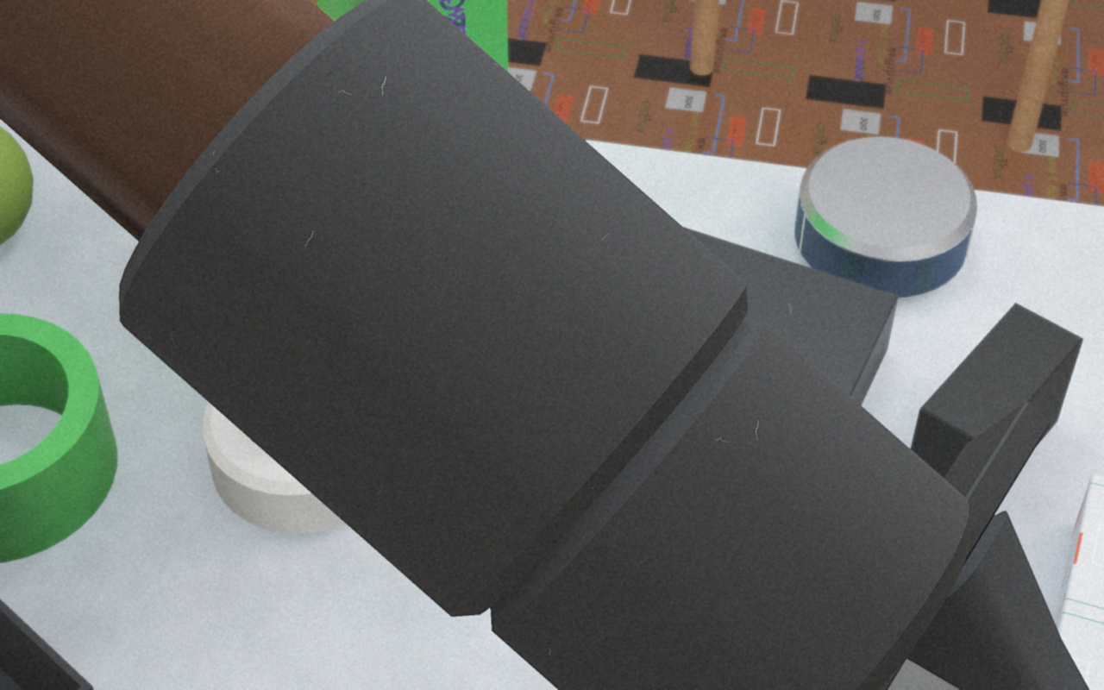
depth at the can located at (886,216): 891 mm
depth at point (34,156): 969 mm
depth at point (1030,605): 316 mm
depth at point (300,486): 785 mm
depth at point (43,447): 780 mm
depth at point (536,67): 2239 mm
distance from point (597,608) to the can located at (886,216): 637 mm
